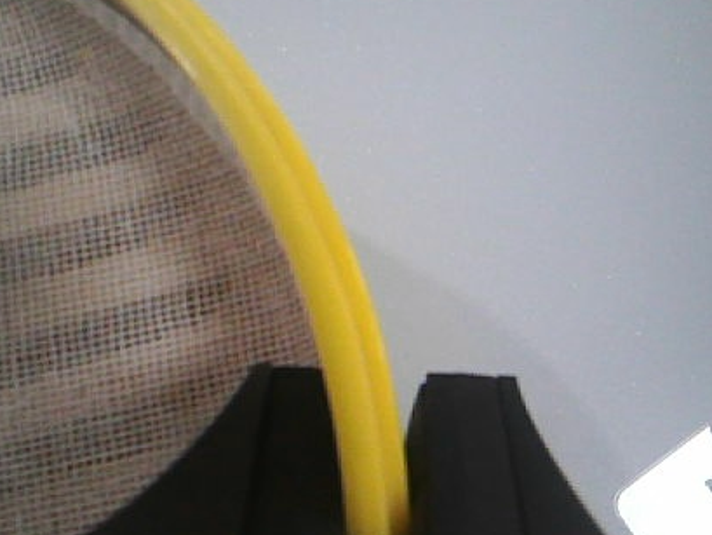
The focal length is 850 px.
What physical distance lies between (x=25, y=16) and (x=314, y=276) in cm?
9.3

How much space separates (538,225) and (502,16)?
64mm

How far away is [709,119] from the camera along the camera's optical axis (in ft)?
0.802

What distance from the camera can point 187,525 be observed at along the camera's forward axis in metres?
0.080

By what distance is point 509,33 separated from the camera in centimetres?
24.9

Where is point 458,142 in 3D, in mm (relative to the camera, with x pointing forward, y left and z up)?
(243, -29, 36)

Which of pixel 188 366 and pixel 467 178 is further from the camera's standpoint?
pixel 467 178

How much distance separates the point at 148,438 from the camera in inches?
5.84

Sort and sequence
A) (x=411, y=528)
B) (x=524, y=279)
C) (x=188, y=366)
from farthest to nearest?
(x=524, y=279)
(x=188, y=366)
(x=411, y=528)

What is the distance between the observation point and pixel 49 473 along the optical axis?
14.9 cm

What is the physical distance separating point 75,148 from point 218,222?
0.102 ft

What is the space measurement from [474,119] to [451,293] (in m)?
0.051

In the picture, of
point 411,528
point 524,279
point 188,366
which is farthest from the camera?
point 524,279

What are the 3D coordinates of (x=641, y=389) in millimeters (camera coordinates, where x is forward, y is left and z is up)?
(231, -78, -33)

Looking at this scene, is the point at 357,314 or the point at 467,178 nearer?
the point at 357,314

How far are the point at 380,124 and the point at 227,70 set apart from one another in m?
0.142

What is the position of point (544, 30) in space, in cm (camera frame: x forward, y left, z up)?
(24.9, -5.5, 7.0)

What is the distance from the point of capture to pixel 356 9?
9.82 inches

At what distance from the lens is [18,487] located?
149 millimetres

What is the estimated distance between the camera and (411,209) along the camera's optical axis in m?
0.239

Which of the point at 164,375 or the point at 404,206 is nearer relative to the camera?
the point at 164,375

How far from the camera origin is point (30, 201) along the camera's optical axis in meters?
0.159
